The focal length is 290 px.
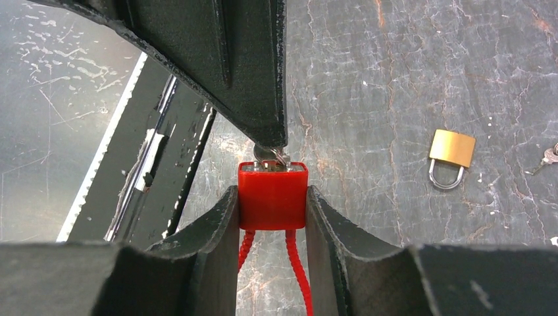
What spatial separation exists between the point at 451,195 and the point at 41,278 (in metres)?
0.311

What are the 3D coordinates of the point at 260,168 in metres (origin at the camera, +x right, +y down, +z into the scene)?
(-0.008, 0.005, 0.135)

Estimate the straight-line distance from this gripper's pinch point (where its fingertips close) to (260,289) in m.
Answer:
0.168

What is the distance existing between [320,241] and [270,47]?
0.243 feet

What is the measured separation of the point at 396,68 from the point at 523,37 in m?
0.137

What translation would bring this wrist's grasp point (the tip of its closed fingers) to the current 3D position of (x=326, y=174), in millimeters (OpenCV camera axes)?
(52, -1, 148)

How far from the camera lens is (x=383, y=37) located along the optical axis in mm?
333

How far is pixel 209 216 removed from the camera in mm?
101

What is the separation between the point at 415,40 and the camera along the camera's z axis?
1.070 ft

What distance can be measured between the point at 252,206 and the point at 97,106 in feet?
1.087

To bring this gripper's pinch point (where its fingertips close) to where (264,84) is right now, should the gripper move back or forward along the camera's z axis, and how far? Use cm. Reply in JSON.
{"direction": "back", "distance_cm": 3.3}

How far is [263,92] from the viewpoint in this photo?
0.385 feet

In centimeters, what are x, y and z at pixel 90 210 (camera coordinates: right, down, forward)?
(-21.4, 6.0, 32.3)

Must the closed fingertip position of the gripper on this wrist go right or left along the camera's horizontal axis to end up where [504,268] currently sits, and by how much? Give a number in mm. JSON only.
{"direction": "right", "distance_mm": 28}

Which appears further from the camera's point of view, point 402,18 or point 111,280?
point 402,18

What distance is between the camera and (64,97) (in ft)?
1.235

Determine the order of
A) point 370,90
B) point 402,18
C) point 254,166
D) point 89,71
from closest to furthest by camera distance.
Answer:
point 254,166 < point 370,90 < point 402,18 < point 89,71

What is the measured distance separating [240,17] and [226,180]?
226mm

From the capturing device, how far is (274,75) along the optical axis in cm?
11.5

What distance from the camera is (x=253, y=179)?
0.131m

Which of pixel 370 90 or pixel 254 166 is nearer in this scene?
pixel 254 166

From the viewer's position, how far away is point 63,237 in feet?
1.047

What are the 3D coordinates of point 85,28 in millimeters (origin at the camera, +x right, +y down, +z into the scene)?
(-278, -188, 407)

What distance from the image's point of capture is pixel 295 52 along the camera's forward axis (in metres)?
0.345

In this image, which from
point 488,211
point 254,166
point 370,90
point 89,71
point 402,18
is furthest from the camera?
point 89,71

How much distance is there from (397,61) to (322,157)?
141 millimetres
